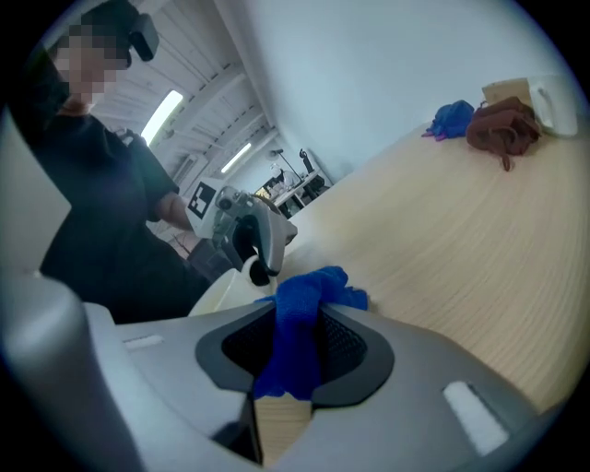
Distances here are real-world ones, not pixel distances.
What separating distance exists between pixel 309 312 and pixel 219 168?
17.157 feet

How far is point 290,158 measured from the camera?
3785mm

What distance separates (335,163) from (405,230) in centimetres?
209.7

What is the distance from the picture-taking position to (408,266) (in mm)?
112

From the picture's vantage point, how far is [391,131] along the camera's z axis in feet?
2.070

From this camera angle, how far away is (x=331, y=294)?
0.359 feet

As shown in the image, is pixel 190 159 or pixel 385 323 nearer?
pixel 385 323

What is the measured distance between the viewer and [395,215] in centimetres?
17.5

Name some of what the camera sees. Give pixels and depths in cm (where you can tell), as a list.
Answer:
- cloth (300, 325): 8.8 cm
- mug (227, 289)

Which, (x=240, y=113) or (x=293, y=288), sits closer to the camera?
(x=293, y=288)

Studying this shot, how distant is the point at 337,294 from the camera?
4.43 inches

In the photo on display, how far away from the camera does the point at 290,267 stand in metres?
0.264

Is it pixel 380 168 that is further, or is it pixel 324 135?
pixel 324 135

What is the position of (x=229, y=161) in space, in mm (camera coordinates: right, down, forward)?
(-2238, -2384, 3993)

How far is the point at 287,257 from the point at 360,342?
0.261m

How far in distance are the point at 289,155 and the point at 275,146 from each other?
2.165ft

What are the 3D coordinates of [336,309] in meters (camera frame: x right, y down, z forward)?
(0.027, 0.053, 0.090)

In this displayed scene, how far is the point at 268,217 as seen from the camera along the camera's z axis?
0.570ft
